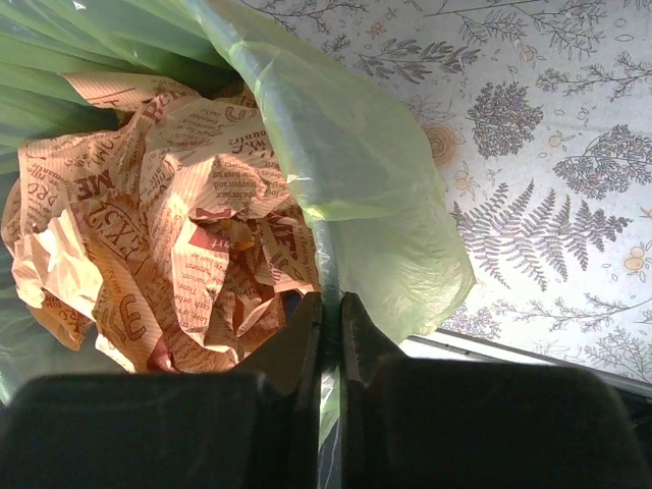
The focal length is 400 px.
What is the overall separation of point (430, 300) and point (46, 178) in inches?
8.50

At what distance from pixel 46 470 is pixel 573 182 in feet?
1.26

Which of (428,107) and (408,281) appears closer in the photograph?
(408,281)

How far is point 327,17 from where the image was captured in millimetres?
369

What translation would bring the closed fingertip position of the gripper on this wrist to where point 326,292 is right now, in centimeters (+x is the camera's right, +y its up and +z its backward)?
(0.0, 0.4, 1.6)

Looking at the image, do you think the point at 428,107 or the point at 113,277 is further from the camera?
the point at 428,107

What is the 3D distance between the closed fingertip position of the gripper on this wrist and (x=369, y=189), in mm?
44

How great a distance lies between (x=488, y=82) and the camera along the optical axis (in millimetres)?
333

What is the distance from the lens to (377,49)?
360 mm

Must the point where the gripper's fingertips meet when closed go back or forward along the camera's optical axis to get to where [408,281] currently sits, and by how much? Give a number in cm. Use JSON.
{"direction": "forward", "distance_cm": 3.3}

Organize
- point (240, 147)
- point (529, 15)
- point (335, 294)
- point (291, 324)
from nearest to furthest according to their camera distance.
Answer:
point (291, 324), point (335, 294), point (240, 147), point (529, 15)

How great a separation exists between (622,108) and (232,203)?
31.3cm

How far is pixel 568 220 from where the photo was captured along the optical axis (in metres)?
0.34

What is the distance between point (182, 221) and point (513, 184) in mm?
290

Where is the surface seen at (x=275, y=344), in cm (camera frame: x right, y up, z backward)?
(-1.2, -2.2, -9.3)

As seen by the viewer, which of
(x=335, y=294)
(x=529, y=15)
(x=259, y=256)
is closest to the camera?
(x=335, y=294)

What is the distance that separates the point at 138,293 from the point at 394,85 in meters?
0.29

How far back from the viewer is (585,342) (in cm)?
35.8

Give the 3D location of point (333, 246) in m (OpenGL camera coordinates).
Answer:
(0.002, 0.001, -0.135)

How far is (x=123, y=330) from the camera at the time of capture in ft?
0.62

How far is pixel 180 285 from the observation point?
17.4 cm

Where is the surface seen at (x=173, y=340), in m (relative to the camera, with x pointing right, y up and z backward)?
(-0.075, -0.044, -0.192)

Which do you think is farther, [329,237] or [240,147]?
[240,147]

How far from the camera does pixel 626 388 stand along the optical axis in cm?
35.4

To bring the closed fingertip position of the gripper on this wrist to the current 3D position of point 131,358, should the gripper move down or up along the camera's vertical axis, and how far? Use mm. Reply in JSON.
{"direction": "down", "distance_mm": 33}

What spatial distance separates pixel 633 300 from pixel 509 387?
0.39 meters

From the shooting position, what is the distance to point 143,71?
212 mm
